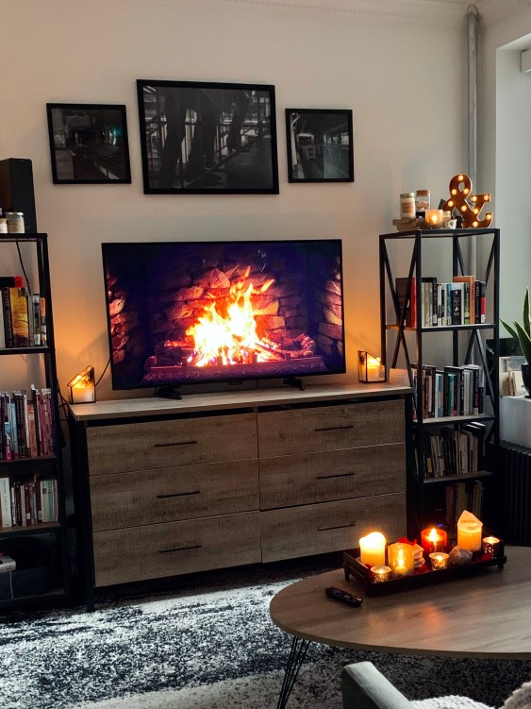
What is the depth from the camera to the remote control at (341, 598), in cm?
232.6
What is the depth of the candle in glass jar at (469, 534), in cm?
255.1
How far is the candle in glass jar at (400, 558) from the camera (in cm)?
245.3
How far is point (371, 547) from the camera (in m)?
2.457
